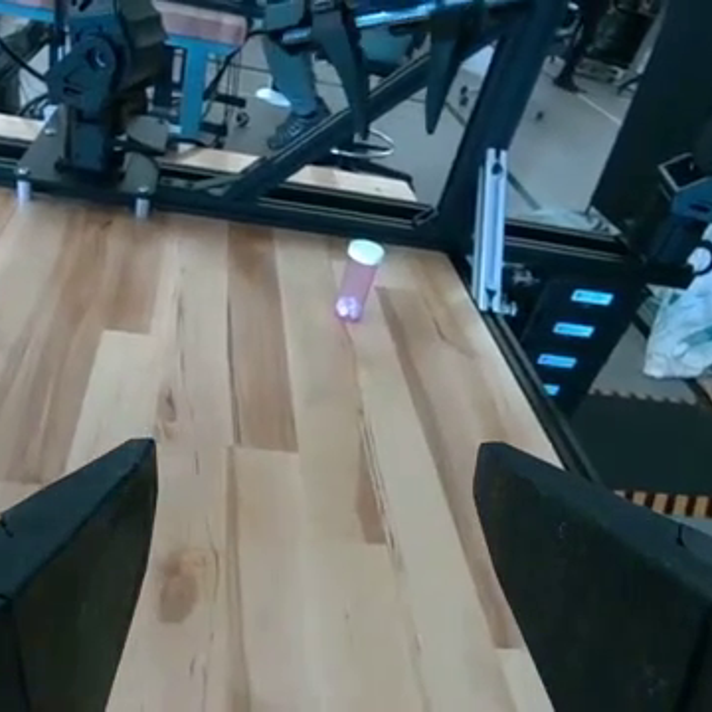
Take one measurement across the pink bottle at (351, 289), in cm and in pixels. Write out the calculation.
Real size ~ 6.3 cm
Opposite edges: (342, 316), (369, 242)
Size in pixels = sqrt((369 - 342)**2 + (316 - 242)**2) = 79 px
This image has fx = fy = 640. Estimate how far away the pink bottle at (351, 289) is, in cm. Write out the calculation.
Depth = focal length * real size / size in pixels = 640 * 6.3 / 79 = 51.0 cm
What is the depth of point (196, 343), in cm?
45.8
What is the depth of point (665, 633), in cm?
6.5
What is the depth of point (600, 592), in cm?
7.5
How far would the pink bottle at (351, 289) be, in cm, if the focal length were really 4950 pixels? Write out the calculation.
Depth = focal length * real size / size in pixels = 4950 * 6.3 / 79 = 394.7 cm
